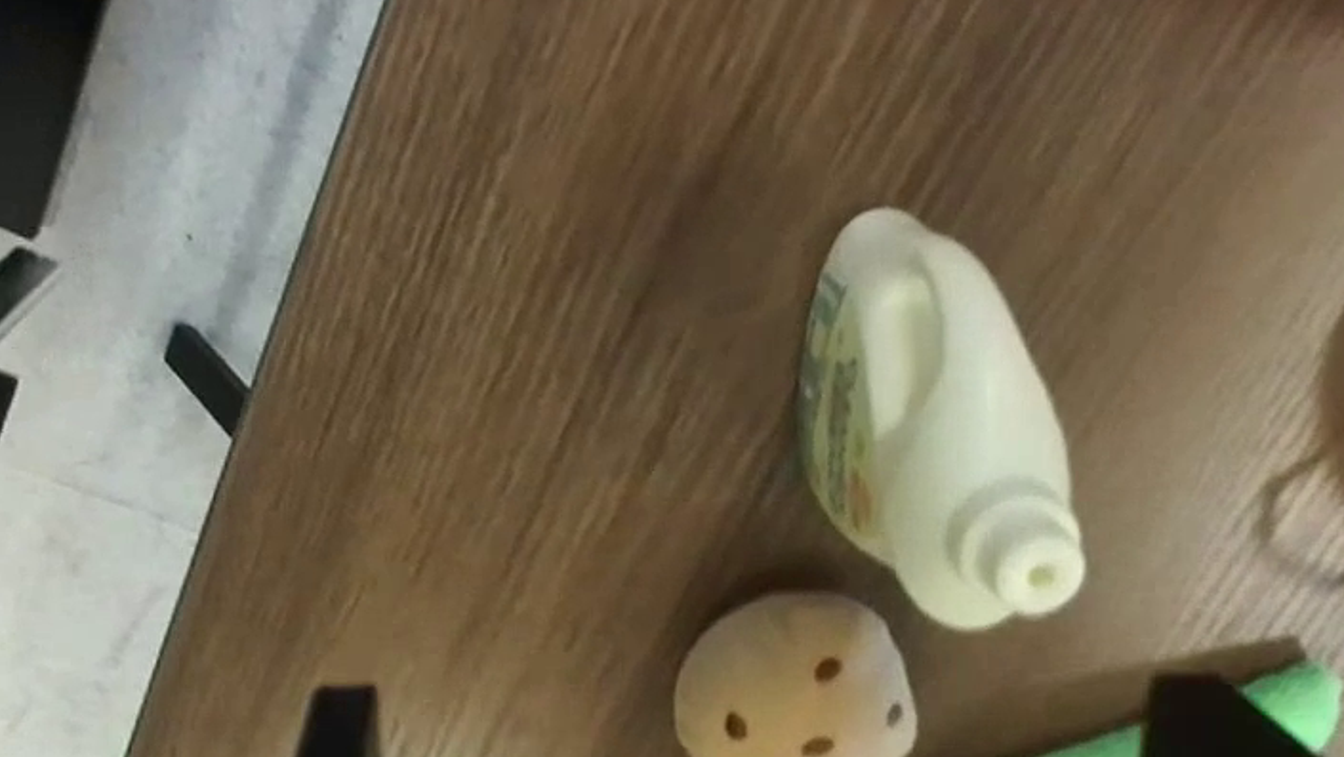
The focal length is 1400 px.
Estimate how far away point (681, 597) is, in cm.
32.0
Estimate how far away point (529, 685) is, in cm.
32.8
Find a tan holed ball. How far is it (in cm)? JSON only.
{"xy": [797, 717], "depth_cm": 29.9}
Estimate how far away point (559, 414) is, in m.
0.298
